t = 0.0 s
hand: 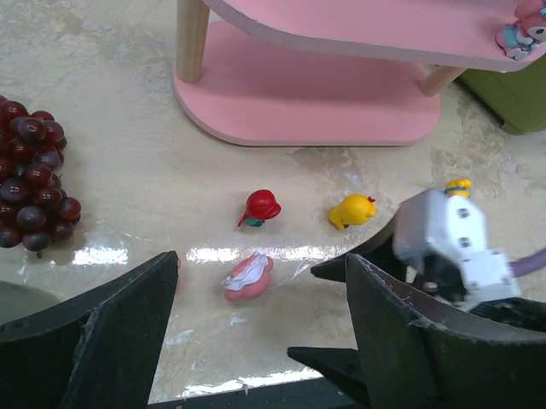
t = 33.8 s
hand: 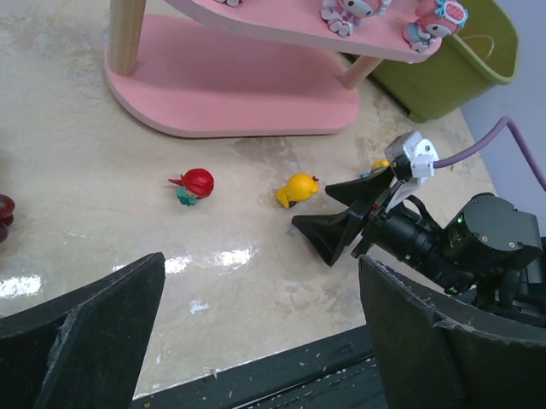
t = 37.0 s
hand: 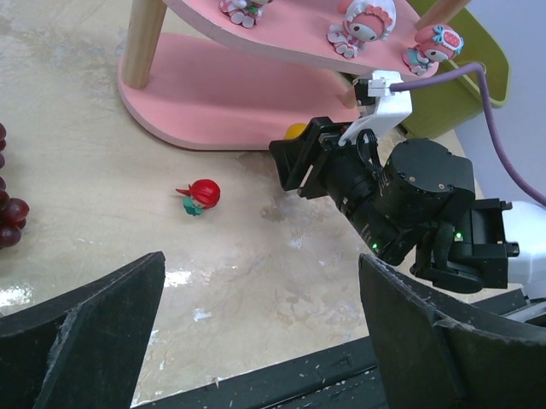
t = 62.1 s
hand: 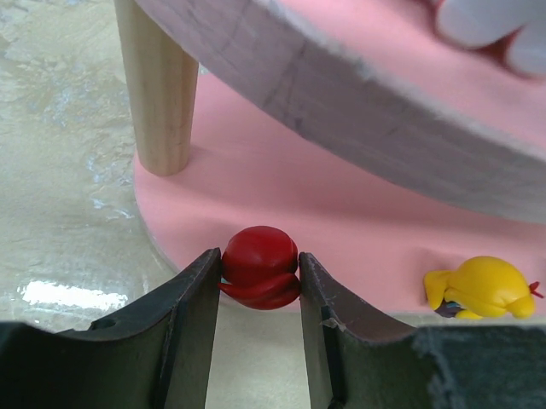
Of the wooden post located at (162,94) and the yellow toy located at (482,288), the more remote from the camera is the yellow toy.
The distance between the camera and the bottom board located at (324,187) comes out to 22.7 cm.
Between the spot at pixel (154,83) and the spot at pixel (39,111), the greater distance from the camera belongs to the spot at pixel (39,111).
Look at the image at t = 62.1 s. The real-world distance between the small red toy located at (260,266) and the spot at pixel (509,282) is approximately 13.9 cm.
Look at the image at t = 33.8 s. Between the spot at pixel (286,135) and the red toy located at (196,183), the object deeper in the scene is the spot at pixel (286,135).
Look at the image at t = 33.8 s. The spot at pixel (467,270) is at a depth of 31.8 cm.
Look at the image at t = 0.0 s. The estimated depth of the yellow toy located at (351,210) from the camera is 38.5 cm.
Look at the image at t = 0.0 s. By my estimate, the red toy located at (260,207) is 35.0 cm from the camera.
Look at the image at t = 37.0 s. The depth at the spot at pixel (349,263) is 49.0 cm.
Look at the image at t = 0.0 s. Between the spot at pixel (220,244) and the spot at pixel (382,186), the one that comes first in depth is the spot at pixel (220,244).
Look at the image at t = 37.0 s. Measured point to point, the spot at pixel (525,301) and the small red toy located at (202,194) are 73.5 cm apart.
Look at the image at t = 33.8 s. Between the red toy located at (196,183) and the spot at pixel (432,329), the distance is 30.6 cm.
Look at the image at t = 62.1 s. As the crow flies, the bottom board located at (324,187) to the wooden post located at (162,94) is 12.6 cm.
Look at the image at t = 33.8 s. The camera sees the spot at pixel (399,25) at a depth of 38.2 cm.
